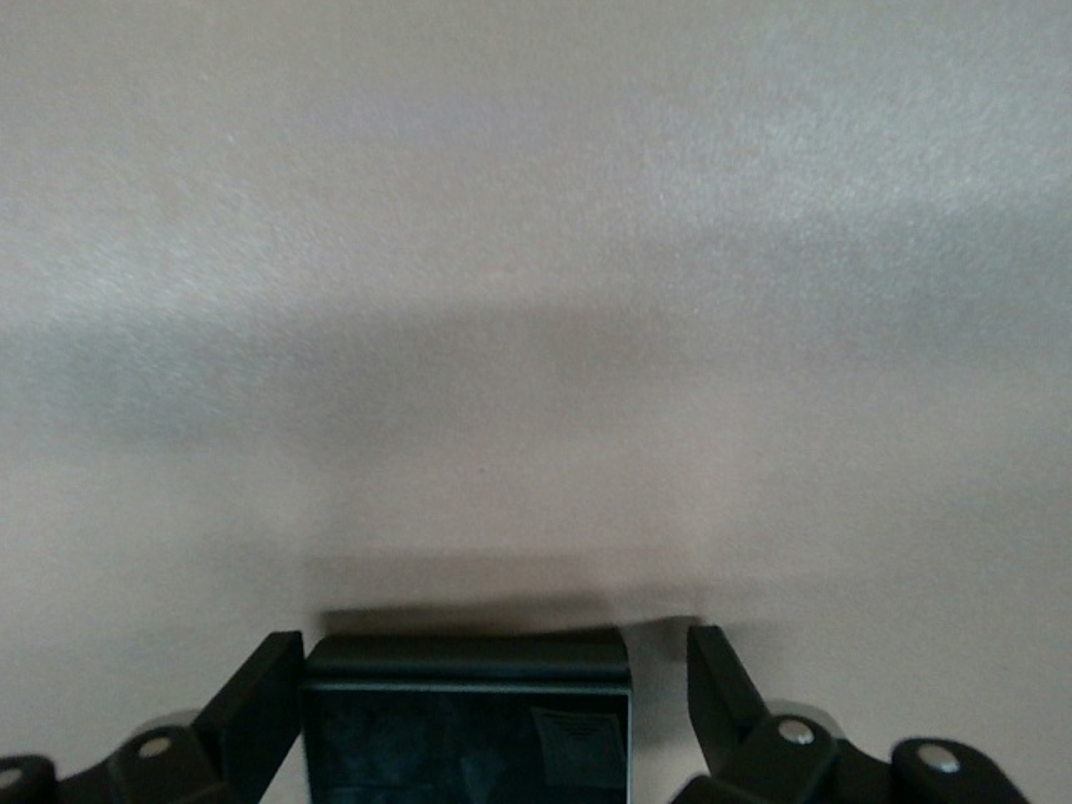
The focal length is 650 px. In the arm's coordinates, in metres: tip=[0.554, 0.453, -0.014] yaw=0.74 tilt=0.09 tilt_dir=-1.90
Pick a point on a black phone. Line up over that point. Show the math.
Black phone: at (471, 729)
Going straight down, the gripper lands at: (497, 640)
Offset right in the image ~ -0.002 m
Offset up in the image ~ -0.004 m
Image right, in the arm's axes = (cos(yaw), sin(yaw)) = (cos(0.74), sin(0.74)) = (0.738, 0.674)
Image up, in the arm's axes = (-sin(yaw), cos(yaw)) = (-0.674, 0.738)
Move = offset right * image right + offset up * image up = -0.002 * (0.738, 0.674) + (-0.004) * (-0.674, 0.738) = (0.001, -0.004) m
New position = tip + move = (0.554, 0.453) + (0.001, -0.004) = (0.555, 0.449) m
Distance to move = sqrt(0.001**2 + (-0.004)**2) = 0.004 m
Already lined up (within 0.02 m)? 0.004 < 0.02, so yes
